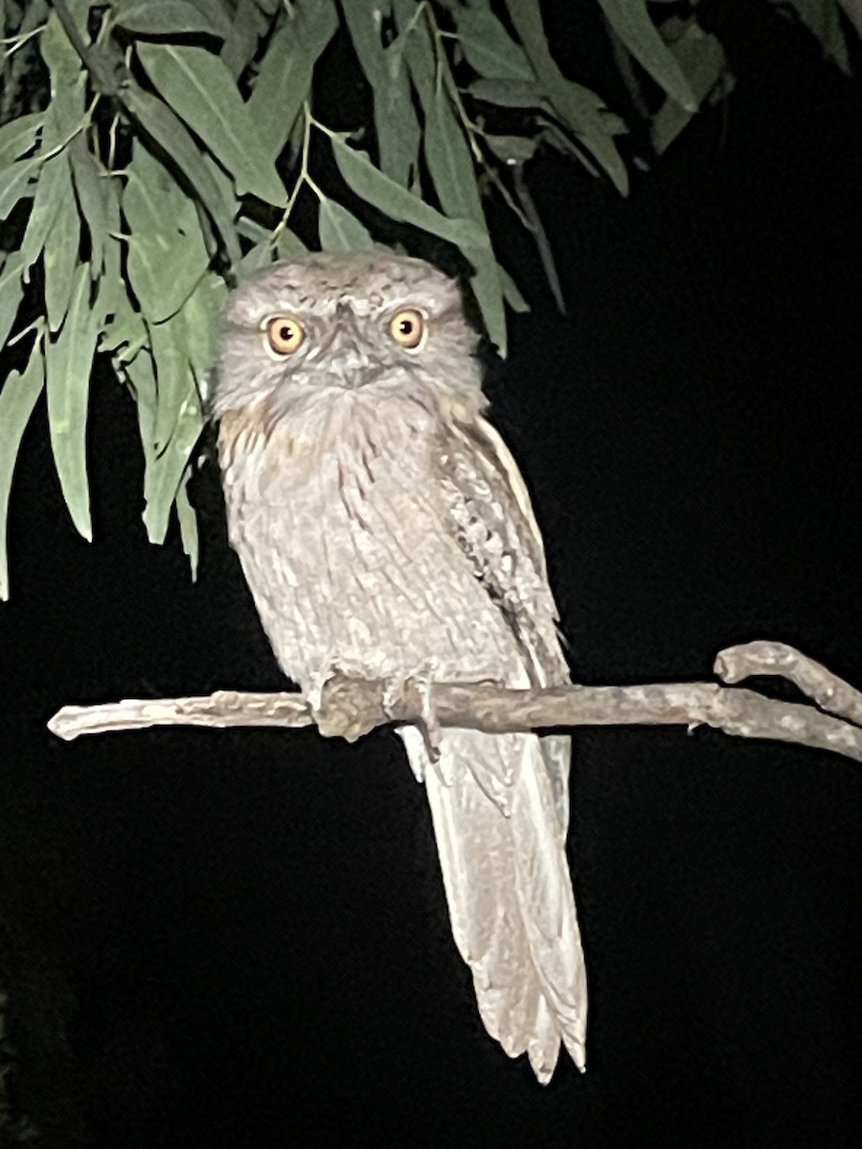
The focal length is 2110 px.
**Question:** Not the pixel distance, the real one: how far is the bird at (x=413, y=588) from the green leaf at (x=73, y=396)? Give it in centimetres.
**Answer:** 19.6 cm

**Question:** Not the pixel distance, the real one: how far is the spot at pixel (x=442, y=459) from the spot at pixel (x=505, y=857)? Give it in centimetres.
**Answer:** 20.0 cm

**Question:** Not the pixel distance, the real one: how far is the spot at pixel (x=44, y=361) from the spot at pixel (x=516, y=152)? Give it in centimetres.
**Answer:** 25.9 cm

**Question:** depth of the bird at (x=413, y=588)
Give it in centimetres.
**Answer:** 106.7 cm

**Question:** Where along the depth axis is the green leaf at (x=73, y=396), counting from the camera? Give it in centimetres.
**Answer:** 105.9 cm

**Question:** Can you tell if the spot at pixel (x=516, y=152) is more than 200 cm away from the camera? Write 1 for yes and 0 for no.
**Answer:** 0

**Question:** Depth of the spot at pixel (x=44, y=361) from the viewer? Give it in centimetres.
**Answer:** 106.8 cm

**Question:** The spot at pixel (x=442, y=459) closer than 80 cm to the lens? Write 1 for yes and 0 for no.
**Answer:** 0

